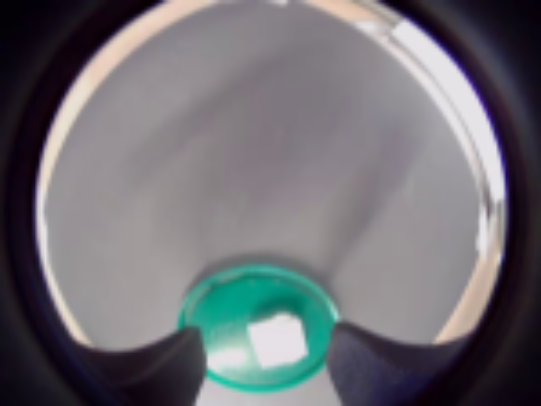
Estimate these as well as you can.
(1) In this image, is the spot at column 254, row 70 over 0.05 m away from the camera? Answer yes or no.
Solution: yes
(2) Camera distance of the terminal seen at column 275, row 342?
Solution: roughly 0.106 m
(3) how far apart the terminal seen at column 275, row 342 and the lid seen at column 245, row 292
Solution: roughly 0.034 m
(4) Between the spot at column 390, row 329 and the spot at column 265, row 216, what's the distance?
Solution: roughly 0.113 m
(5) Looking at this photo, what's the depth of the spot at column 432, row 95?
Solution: roughly 0.129 m
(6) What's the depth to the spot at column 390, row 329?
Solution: roughly 0.116 m
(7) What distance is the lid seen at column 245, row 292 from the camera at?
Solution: roughly 0.106 m
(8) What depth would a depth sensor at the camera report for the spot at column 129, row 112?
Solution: roughly 0.102 m
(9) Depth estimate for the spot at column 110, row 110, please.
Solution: roughly 0.100 m
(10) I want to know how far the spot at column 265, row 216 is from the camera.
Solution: roughly 0.110 m
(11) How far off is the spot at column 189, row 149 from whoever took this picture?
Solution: roughly 0.106 m
